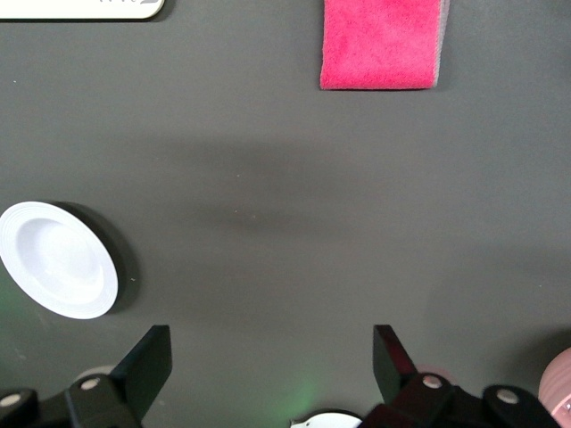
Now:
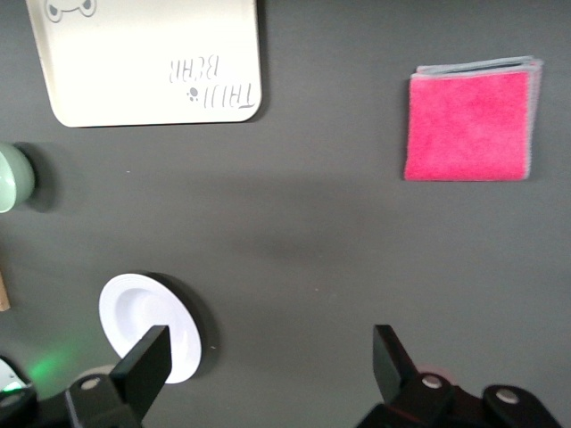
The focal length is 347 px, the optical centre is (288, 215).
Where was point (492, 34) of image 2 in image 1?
out of view
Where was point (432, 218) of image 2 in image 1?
[348, 132]
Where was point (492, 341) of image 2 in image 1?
[401, 254]
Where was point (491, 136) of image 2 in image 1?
[404, 40]
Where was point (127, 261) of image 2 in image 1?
[27, 190]
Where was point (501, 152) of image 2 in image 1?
[414, 57]
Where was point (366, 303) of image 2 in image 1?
[285, 223]
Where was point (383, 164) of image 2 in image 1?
[299, 72]
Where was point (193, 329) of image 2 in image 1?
[107, 259]
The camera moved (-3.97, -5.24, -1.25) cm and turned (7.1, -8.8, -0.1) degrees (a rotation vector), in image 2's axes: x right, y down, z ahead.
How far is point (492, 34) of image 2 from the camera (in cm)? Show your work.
In image 1: out of view, so can't triangulate
Depth by eye ≈ 34.3 cm
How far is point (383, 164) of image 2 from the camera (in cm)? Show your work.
In image 1: (299, 72)
Lens distortion: small
With the camera's turn undone = (299, 72) rotated by (-7.1, 8.8, 0.1) degrees = (352, 118)
Disparity in y = 118 − 164 = -46 px
Pixels from centre = 118 − 215 = -97 px
Depth = (focal length × move down − pixels from centre × move ahead) / disparity = (347 × (-5.24) − (-97) × (-1.25)) / (-46) = (-1818.28 − 121.25) / (-46) = -1939.53 / (-46) = 42.2 cm
